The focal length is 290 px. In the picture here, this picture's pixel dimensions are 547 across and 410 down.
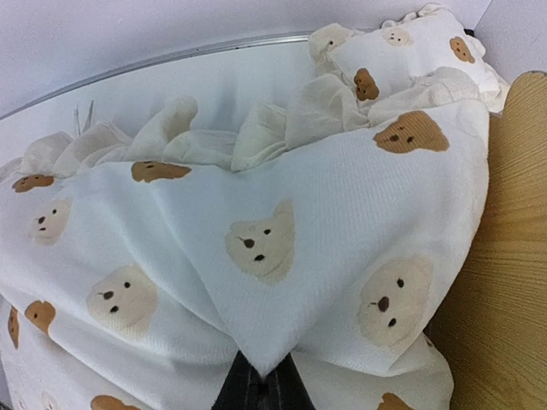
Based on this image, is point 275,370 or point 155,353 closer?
point 275,370

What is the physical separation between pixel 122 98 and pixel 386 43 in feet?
1.295

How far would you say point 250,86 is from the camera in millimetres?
376

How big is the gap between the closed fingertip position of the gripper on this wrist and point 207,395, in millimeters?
33

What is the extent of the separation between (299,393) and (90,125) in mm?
506

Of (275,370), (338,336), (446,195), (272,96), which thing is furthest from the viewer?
(272,96)

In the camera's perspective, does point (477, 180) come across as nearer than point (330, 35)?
Yes

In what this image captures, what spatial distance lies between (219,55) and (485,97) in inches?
14.70

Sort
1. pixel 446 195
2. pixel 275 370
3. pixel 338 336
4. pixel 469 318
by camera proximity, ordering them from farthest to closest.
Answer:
1. pixel 469 318
2. pixel 446 195
3. pixel 338 336
4. pixel 275 370

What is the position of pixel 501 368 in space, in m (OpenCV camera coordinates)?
(0.135, 0.094, 0.114)

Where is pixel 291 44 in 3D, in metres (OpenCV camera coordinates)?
(0.034, -0.229, 0.375)

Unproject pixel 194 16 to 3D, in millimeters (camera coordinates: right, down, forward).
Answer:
(-101, -262, 342)

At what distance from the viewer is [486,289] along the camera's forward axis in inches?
5.65

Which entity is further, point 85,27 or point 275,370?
point 85,27

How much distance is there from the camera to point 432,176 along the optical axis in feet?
0.449

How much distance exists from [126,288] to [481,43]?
1.751 ft

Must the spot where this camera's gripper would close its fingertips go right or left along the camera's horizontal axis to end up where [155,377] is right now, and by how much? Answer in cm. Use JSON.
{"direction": "left", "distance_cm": 4.8}

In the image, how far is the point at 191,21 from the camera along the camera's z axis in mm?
351

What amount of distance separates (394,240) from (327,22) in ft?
1.209

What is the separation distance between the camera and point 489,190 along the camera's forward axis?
0.146 metres

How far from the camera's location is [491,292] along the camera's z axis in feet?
0.450

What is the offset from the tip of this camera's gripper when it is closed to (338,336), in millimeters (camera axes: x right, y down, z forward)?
(28, -1, 11)

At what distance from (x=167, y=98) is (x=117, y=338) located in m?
0.363

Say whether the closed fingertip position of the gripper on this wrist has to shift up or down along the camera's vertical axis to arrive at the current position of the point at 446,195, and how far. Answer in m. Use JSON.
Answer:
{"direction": "up", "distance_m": 0.058}

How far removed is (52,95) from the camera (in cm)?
46.4

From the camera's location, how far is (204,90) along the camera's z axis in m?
0.387

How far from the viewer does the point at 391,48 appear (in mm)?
284
